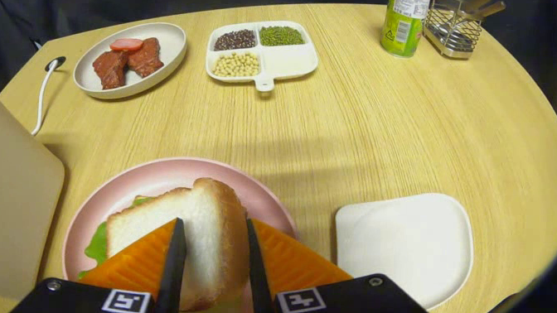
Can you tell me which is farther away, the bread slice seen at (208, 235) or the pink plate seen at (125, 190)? the pink plate
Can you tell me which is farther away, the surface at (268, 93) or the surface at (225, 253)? the surface at (268, 93)
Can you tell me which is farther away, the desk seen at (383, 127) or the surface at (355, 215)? the desk seen at (383, 127)
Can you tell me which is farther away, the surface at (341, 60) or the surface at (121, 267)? the surface at (341, 60)
